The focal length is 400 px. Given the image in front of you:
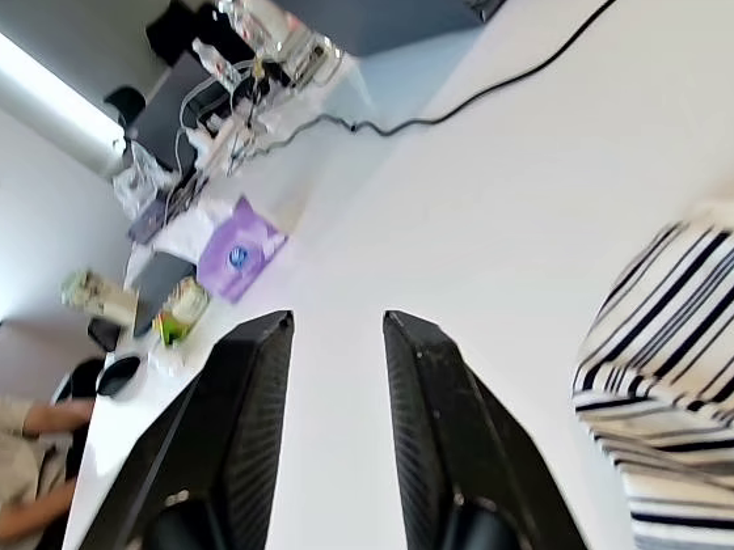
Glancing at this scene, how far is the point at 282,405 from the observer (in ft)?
0.28

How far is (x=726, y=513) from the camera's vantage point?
14.0cm

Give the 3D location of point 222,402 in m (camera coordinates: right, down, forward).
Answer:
(-0.023, 0.021, 0.061)

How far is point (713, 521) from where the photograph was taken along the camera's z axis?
14.1cm

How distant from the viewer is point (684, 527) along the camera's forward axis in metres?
0.14

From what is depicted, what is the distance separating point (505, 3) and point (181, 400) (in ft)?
1.99

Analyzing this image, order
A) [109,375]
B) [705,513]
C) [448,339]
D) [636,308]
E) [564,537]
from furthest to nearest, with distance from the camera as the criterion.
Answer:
1. [109,375]
2. [636,308]
3. [705,513]
4. [448,339]
5. [564,537]

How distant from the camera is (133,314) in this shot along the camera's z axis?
0.84 metres

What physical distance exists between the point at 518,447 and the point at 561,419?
0.549 ft

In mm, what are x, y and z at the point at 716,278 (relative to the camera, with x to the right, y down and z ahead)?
(161, 2, 190)

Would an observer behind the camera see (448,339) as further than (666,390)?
No

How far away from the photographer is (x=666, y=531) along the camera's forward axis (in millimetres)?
148

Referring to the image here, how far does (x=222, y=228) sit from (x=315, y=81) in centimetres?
62.7

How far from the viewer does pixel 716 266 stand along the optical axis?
194 millimetres

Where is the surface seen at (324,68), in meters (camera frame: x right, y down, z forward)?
(-0.104, -0.494, 0.995)

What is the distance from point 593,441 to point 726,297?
3.44 inches

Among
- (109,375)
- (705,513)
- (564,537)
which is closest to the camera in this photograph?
(564,537)

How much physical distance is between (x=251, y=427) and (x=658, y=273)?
225 mm

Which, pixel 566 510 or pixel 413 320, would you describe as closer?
pixel 566 510

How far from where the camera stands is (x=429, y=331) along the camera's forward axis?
79 mm

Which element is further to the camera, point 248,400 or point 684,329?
point 684,329

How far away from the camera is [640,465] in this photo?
6.53 inches

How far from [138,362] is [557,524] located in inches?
33.27
